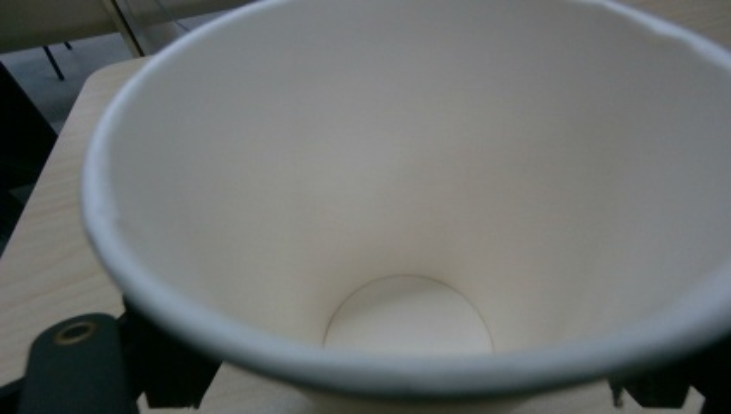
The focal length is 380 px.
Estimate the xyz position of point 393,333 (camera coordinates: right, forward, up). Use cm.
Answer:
(1.0, 13.9, -4.7)

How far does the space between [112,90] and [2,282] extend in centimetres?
18.2

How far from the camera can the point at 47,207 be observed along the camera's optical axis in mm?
208

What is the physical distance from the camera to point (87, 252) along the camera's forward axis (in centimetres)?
18.3

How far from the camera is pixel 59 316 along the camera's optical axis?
160mm

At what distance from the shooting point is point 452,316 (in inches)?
5.54

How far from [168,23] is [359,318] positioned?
5.189 feet

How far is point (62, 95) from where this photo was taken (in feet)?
5.566

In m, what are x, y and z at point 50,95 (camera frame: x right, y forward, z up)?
(-1.447, 1.706, 0.513)

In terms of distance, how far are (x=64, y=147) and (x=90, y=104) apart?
0.056 m

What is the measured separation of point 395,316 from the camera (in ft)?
0.482

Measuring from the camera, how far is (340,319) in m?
0.145

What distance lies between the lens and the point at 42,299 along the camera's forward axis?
0.166 meters

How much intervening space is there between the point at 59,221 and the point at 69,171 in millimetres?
45

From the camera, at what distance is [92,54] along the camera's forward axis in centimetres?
197.6

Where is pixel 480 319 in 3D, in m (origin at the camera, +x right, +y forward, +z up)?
(0.042, 0.138, -0.041)
